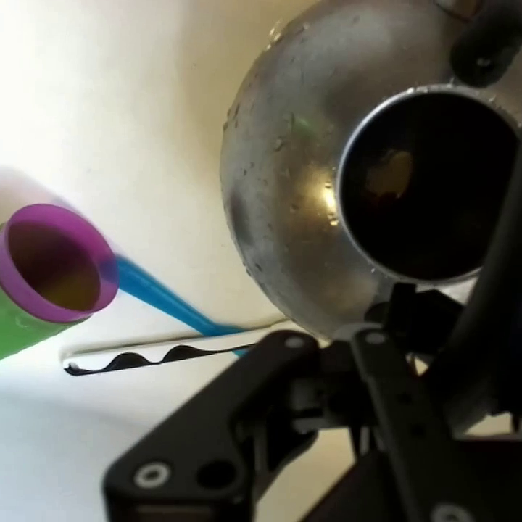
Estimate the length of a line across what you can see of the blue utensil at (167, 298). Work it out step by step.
Real size ≈ 9.3 cm
Endpoints: (118, 270), (228, 334)
Size in pixels = √((228 − 118)² + (334 − 270)²) = 127 px
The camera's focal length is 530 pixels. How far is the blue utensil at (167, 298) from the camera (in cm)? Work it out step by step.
Depth = focal length × real size / size in pixels = 530 × 9.3 / 127 = 38.8 cm
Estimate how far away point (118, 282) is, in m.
0.358
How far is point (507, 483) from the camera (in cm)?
8.5
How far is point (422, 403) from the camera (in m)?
0.096
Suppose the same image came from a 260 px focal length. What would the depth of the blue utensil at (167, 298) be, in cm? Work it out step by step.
Depth = focal length × real size / size in pixels = 260 × 9.3 / 127 = 19.0 cm
